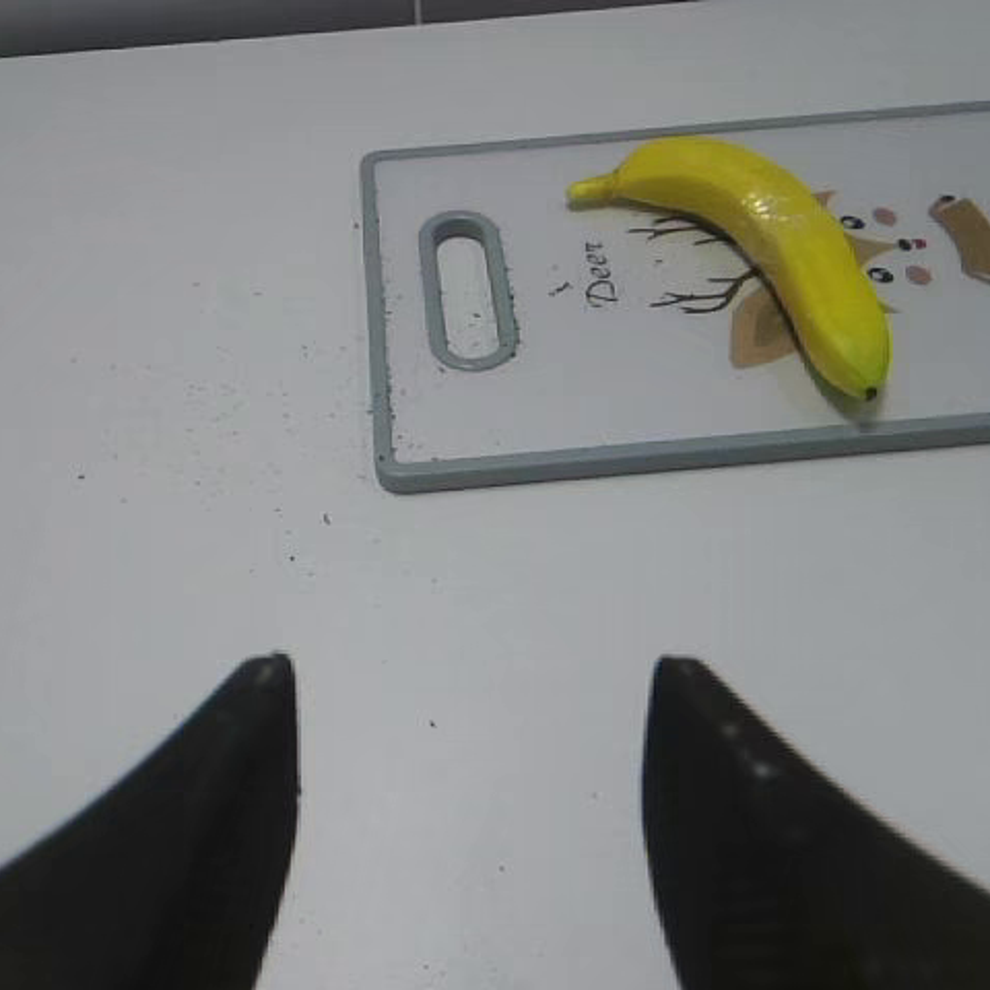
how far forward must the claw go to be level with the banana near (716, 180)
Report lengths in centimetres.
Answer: 39.3 cm
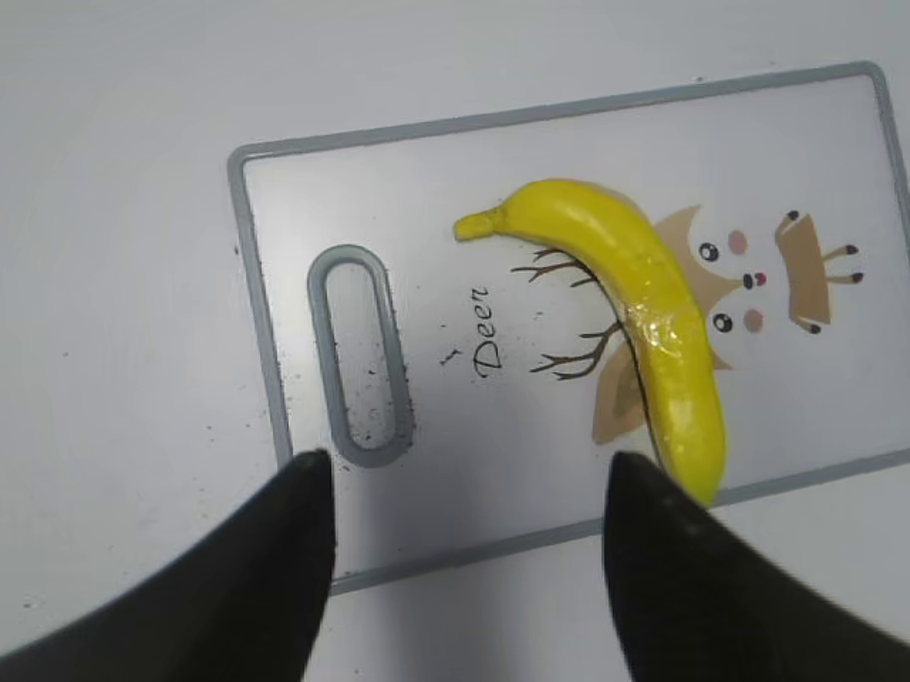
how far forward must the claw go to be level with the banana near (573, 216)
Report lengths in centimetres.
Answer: 22.0 cm
